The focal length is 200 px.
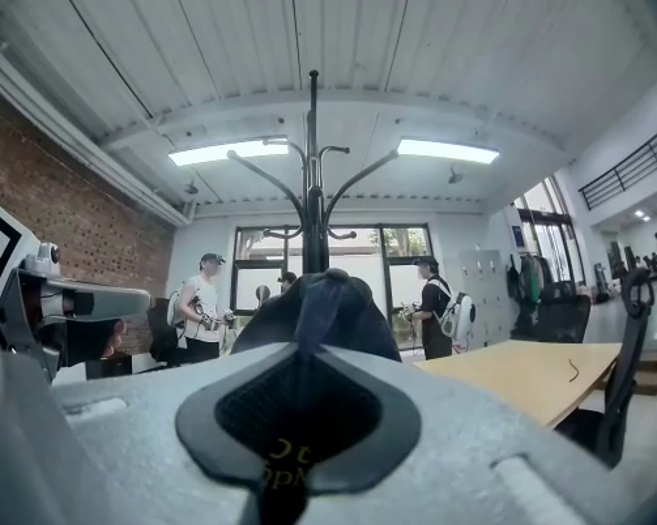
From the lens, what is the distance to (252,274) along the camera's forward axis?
10.452 ft

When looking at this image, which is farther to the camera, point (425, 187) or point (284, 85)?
point (425, 187)

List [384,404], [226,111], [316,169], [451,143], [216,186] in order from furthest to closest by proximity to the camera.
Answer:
1. [216,186]
2. [451,143]
3. [226,111]
4. [316,169]
5. [384,404]

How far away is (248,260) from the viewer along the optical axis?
3.21m

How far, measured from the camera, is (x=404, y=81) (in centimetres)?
125.4

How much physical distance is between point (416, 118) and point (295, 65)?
1.24 metres

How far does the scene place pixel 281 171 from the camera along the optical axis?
7.880 feet

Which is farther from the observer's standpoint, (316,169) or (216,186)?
(216,186)

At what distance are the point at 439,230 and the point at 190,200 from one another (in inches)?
172.14

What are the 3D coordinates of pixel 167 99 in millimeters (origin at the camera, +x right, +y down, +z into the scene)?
(-1424, -1465, 1107)

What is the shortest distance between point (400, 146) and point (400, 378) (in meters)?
1.97

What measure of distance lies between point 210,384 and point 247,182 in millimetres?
2988

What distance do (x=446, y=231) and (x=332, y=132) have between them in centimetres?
263.7

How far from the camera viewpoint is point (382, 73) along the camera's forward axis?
119.3 cm

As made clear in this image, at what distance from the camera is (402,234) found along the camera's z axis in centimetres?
346.8

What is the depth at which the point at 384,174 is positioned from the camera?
8.463 ft

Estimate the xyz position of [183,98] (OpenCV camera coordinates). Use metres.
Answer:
(-1.265, -1.459, 1.150)

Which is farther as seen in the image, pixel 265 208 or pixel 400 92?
pixel 265 208

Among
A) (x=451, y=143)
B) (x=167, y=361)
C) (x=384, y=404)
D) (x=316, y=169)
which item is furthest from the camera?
(x=167, y=361)

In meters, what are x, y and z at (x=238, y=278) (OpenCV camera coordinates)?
(-1.520, 0.293, 3.147)

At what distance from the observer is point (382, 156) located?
86.34 inches

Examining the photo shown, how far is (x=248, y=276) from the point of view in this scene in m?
3.17

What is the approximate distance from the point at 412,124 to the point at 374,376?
2345mm
